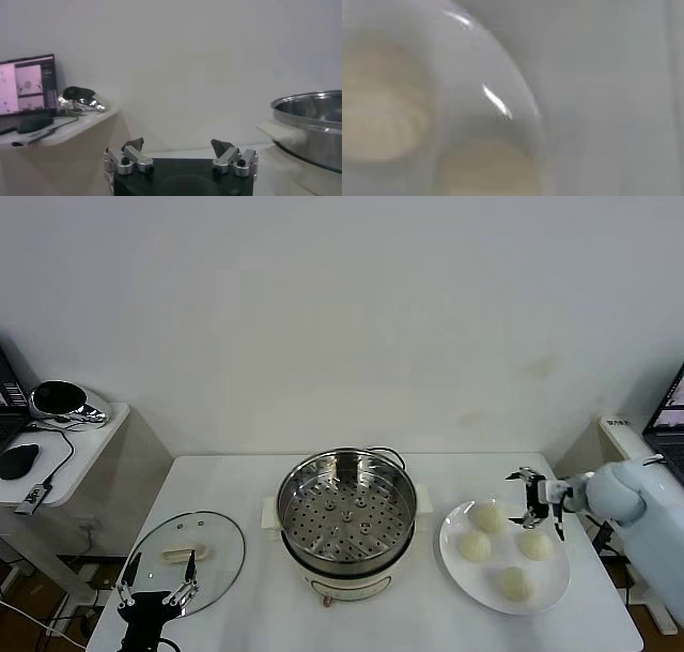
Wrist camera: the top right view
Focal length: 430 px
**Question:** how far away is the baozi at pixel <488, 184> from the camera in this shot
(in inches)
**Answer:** The camera is 13.5 in from the baozi at pixel <488, 184>.

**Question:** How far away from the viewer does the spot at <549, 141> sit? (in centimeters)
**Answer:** It's about 39.2 cm away.

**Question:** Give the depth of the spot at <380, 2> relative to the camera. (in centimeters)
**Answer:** The spot at <380, 2> sits about 31.2 cm away.

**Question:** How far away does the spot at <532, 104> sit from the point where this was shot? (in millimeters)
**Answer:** I'd say 359 mm.

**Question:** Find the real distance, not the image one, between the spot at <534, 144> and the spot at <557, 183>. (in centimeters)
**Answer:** Best guess: 5.3 cm.

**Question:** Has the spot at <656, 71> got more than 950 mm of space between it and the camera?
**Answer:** No.

